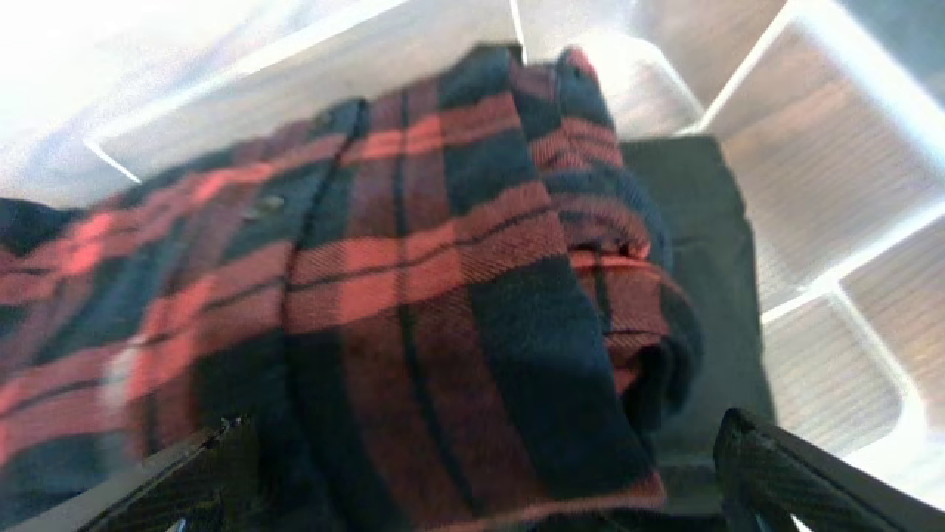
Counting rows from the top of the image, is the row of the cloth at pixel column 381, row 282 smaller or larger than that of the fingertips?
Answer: smaller
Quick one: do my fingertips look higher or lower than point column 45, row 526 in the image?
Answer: higher
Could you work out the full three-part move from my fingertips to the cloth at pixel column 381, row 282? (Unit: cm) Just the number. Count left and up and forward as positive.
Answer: [2.1, 1.9, 2.9]
